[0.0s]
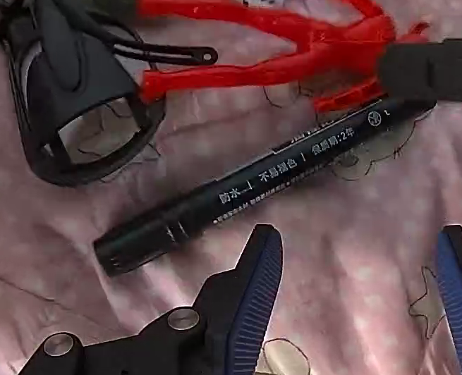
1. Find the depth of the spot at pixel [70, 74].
4.9 inches.
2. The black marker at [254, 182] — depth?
5.4 inches.
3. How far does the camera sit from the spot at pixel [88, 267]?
5.4 inches.
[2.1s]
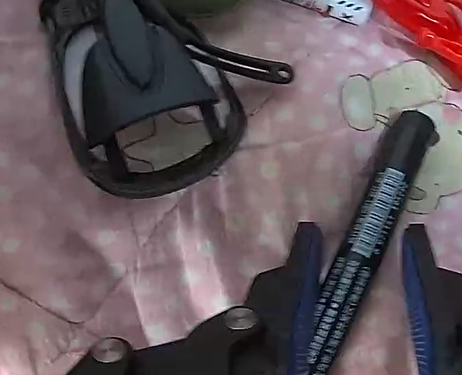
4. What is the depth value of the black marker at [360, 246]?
4.8 inches.
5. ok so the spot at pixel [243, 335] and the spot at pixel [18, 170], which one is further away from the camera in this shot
The spot at pixel [18, 170].
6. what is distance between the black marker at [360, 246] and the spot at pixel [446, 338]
2.0 inches.
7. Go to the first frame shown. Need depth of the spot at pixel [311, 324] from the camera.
5.5 inches.
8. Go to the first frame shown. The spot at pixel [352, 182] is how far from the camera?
5.9 inches.
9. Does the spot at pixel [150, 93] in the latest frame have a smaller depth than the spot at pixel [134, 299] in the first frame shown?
Yes.
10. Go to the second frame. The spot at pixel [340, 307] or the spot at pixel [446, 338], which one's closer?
The spot at pixel [446, 338].
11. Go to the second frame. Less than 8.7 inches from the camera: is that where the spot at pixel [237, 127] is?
Yes.
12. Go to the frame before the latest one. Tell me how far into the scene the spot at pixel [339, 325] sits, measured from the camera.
5.5 inches.
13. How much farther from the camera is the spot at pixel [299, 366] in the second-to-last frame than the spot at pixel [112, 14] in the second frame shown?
1.0 inches.
